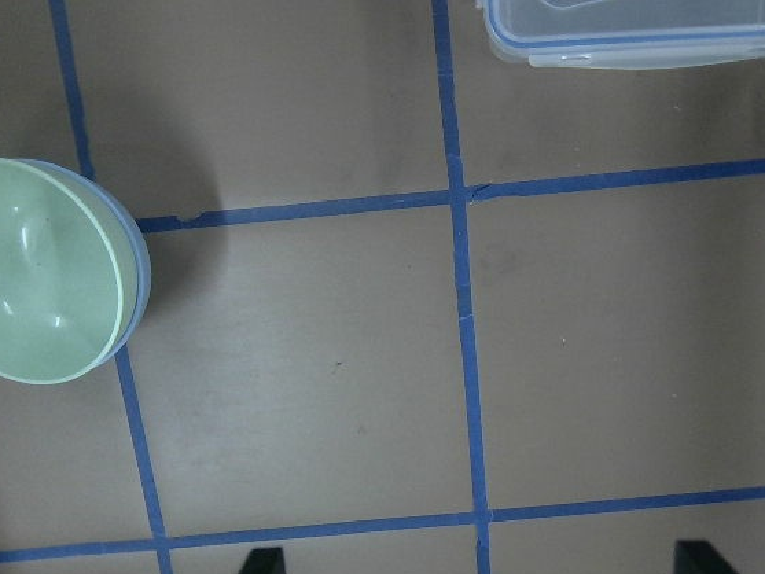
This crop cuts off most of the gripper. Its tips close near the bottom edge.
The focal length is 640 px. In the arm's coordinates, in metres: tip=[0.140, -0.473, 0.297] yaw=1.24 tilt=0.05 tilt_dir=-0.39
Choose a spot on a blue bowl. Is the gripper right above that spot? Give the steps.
Blue bowl: pixel (143, 280)
Where the gripper would land: (447, 341)
Error right in the image ≈ -0.189 m
Error up in the image ≈ 0.054 m
Image right, in the arm's axes = (cos(yaw), sin(yaw)) = (cos(1.24), sin(1.24)) = (0.325, 0.946)
Image up, in the arm's axes = (-sin(yaw), cos(yaw)) = (-0.946, 0.325)
Move = error right × image right + error up × image up = -0.189 × (0.325, 0.946) + 0.054 × (-0.946, 0.325) = (-0.113, -0.161) m
Goal = tip + move = (0.140, -0.473) + (-0.113, -0.161) = (0.027, -0.634) m
Length of the move = √((-0.113)² + (-0.161)²) = 0.197 m
Lined up (within 0.02 m)? 0.197 ≥ 0.02, so no
